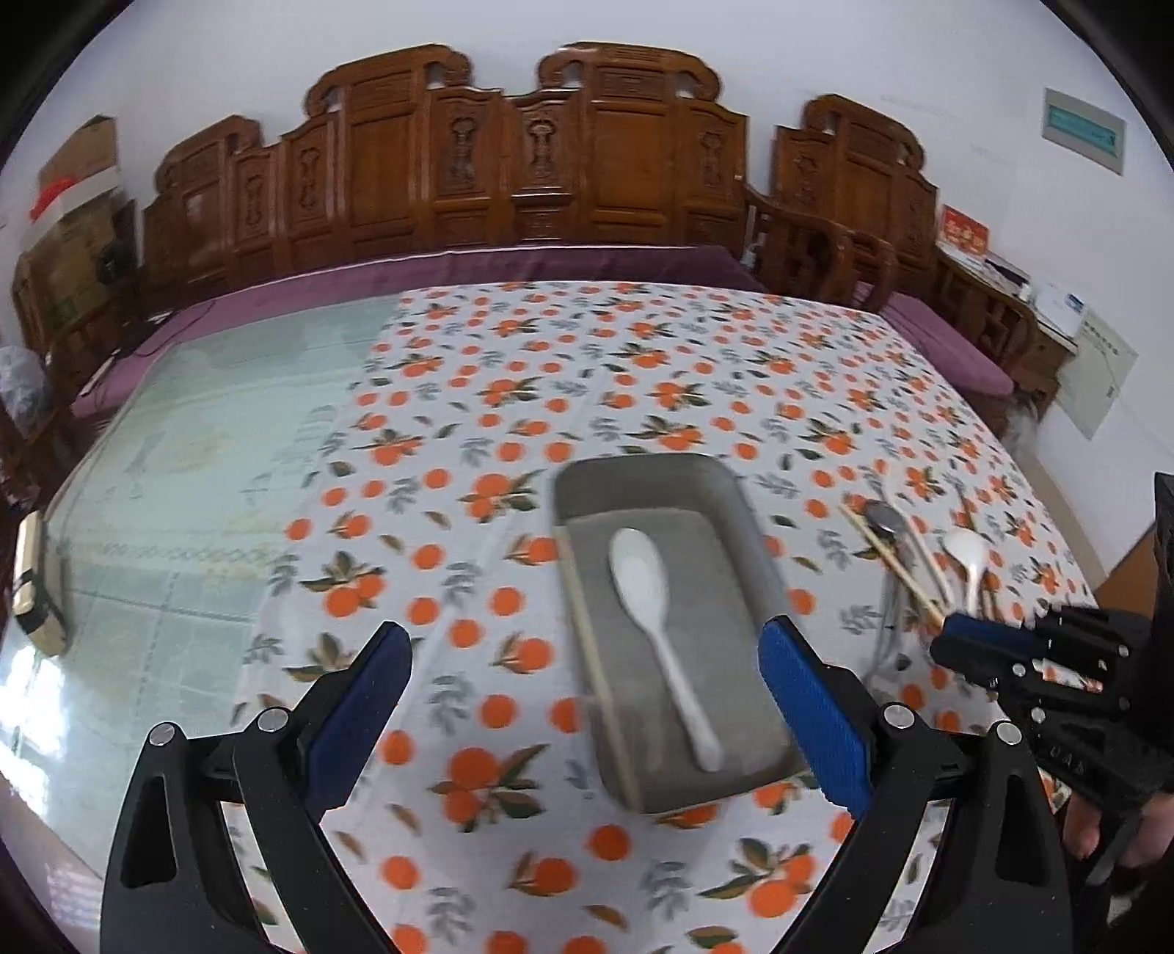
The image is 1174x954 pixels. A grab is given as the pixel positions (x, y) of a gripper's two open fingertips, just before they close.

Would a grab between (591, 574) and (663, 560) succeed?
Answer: Yes

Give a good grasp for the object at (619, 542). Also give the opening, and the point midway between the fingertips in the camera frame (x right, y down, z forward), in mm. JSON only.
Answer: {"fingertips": [[607, 619], [679, 599]], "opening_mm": 48, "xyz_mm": [36, 68, 271]}

